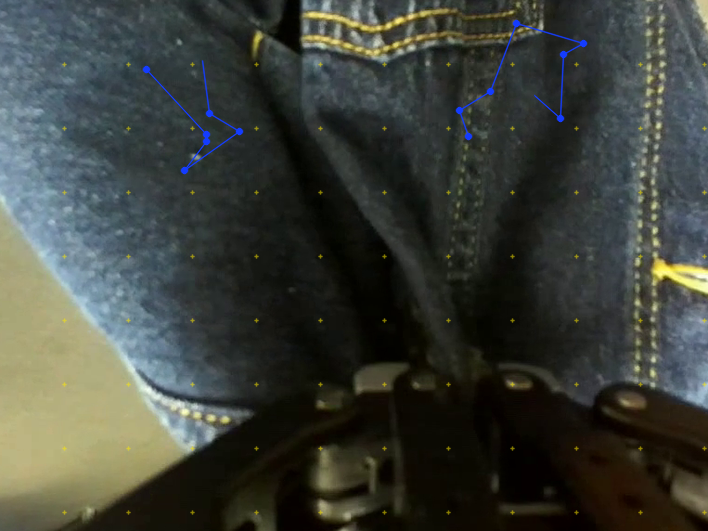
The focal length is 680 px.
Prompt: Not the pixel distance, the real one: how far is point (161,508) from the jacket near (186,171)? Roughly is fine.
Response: About 0.08 m

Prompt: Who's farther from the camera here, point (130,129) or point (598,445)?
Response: Point (130,129)

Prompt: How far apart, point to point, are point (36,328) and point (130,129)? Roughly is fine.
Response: About 2.29 m

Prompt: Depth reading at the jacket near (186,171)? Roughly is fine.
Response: About 0.15 m

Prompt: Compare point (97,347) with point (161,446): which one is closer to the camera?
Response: Point (97,347)

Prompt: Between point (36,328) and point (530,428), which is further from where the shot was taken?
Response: Point (36,328)

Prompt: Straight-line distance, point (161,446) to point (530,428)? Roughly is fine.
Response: About 3.17 m

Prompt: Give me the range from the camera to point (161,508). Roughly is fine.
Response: About 0.09 m

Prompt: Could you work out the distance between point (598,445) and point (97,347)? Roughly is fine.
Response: About 2.45 m

